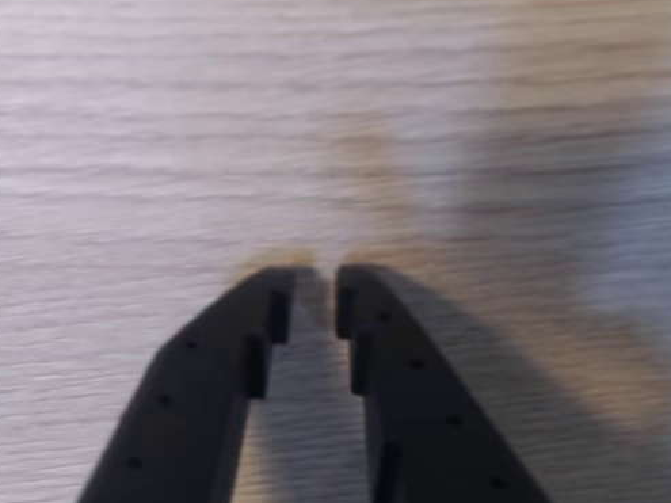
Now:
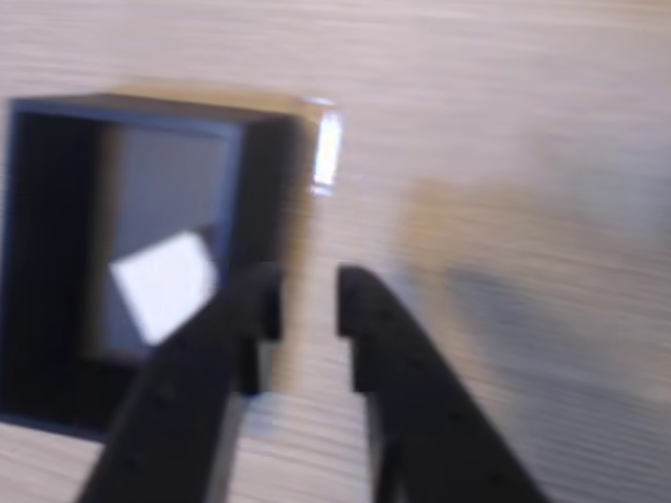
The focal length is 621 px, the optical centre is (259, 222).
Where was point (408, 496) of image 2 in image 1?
on the gripper
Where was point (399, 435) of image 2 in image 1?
on the gripper
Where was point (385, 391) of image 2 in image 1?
on the gripper
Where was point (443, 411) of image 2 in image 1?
on the gripper
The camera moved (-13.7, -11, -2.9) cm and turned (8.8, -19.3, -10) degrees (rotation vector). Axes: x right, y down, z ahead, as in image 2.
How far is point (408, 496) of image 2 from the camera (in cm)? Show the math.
Same point in image 1: it moves with the camera, so can't triangulate
Estimated depth ≈ 7.0 cm
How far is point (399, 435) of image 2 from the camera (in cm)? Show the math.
Same point in image 1: it moves with the camera, so can't triangulate
Estimated depth ≈ 7.9 cm
